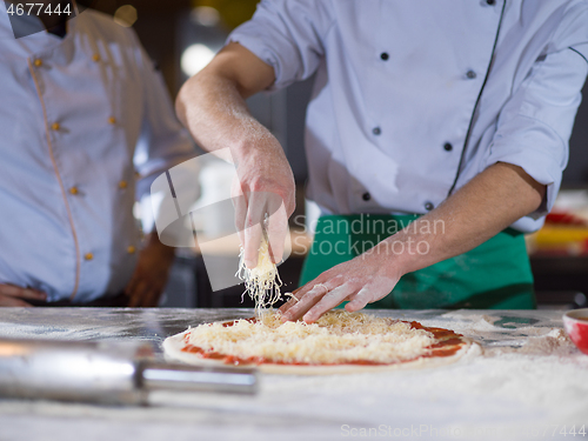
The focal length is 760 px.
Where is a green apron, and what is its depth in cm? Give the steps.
Pixel: (439, 280)
Endpoints: (314, 242), (533, 289)
Apparent span = sqrt((533 - 314)^2 + (289 - 242)^2) = 224 px
Real span ≈ 30.7 cm
Depth = focal length * real span / apparent span = 760 * 30.7 / 224 = 104.2 cm
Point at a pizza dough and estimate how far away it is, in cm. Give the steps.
Pixel: (319, 343)
Endpoints: (164, 343), (469, 343)
Apparent span = 469 - 164 = 305 px
Real span ≈ 32.1 cm
Depth = focal length * real span / apparent span = 760 * 32.1 / 305 = 80.0 cm
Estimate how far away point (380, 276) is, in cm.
87.6
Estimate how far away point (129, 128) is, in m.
1.193
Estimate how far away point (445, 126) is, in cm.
102.3
